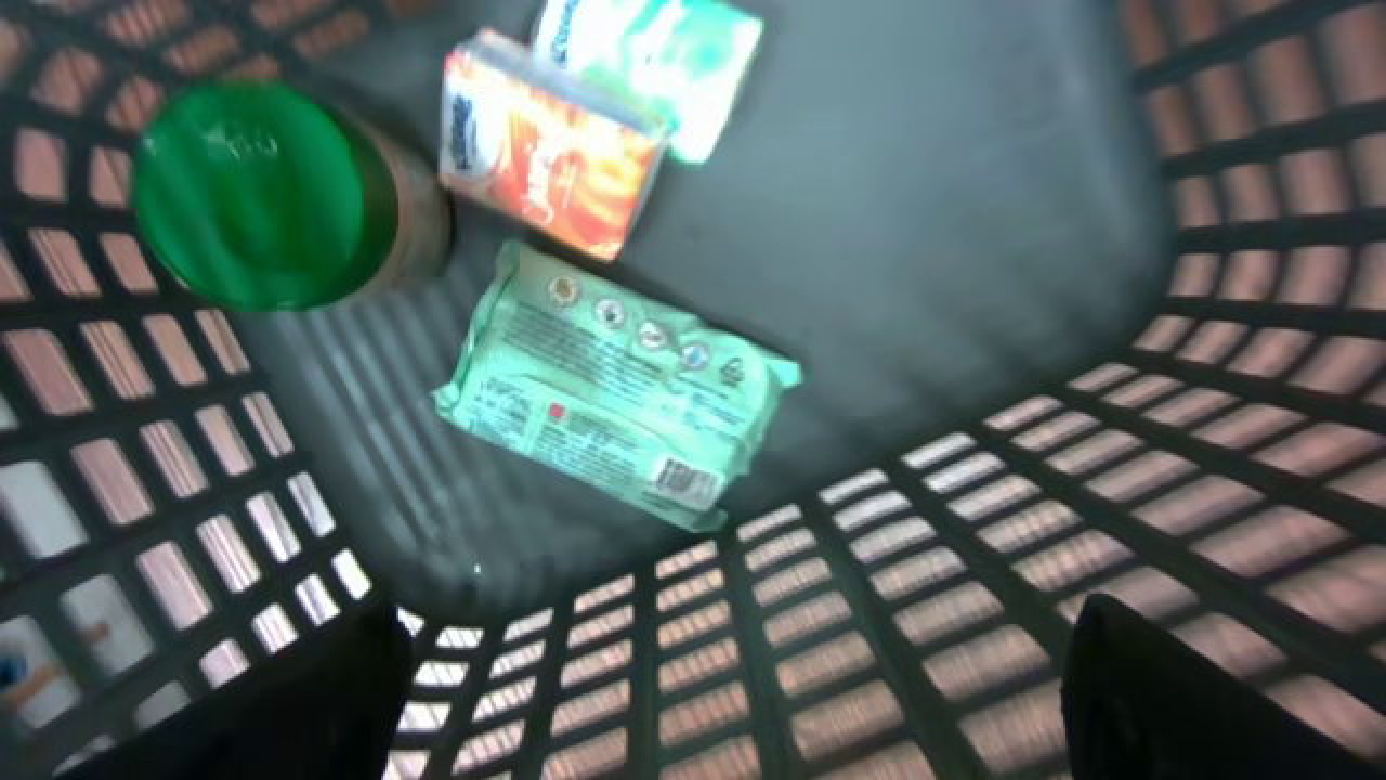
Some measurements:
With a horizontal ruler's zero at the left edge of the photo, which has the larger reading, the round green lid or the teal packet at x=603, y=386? the teal packet
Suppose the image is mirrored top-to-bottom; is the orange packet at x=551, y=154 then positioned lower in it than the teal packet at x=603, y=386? yes
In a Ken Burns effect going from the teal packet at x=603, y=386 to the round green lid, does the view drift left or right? left
